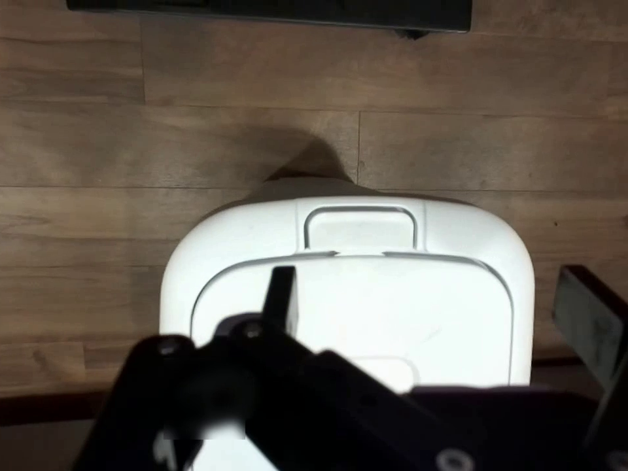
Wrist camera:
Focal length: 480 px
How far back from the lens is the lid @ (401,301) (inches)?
14.3 in or so.

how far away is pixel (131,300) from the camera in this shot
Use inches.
I'd estimate 37.2 in.

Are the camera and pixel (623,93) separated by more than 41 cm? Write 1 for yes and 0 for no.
1

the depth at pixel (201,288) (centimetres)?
About 35.7 cm.

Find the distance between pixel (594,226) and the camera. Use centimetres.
That's 97.2 cm.

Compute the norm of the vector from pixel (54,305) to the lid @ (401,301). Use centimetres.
About 80.4 cm.

